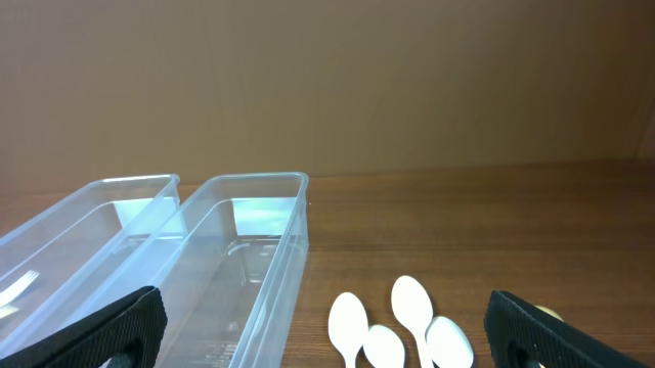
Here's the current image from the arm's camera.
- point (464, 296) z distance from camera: 34 centimeters.
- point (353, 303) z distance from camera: 32 centimeters.
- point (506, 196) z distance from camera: 51 centimeters.
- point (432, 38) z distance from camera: 52 centimeters.
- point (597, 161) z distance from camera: 60 centimeters.
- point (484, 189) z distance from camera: 54 centimeters.
